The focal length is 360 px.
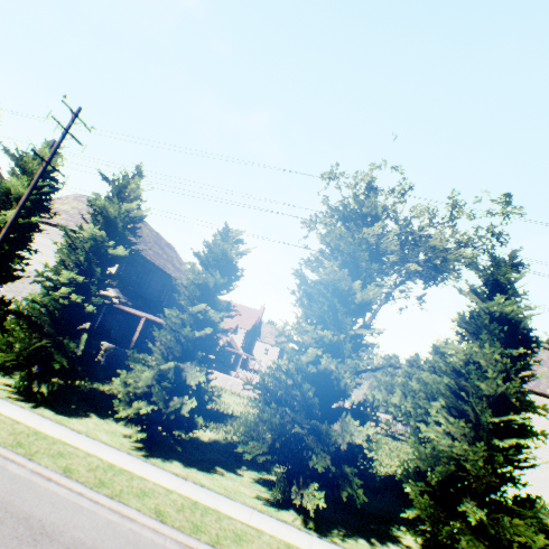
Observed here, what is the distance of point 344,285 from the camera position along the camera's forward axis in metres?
12.9

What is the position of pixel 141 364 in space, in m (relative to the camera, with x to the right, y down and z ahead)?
(-4.94, 3.33, 13.68)

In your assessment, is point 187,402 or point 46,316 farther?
point 46,316

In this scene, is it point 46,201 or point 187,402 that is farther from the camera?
point 46,201

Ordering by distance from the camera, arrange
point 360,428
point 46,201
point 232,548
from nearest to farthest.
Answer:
point 232,548
point 360,428
point 46,201

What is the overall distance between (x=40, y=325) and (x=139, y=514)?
33.8 feet

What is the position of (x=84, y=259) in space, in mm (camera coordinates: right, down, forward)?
(-8084, -672, 15363)

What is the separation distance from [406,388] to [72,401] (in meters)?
53.0

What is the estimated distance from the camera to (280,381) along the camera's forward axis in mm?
12704

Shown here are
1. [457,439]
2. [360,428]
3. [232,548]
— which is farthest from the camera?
[457,439]

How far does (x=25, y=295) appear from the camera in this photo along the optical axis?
23.9 metres

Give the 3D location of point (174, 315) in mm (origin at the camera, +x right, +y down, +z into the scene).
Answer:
(-3906, 1570, 14194)

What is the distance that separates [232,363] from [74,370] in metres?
43.4

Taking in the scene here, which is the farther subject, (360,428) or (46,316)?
(46,316)

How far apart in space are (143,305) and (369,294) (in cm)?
1846

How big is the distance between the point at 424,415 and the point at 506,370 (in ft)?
130

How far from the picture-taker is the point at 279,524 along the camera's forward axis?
10.7 metres

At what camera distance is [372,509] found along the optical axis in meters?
14.9

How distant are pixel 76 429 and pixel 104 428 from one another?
1.60m

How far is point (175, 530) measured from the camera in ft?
27.7

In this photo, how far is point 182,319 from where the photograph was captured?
13910 mm

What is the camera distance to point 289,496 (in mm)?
12562

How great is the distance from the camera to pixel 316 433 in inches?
483
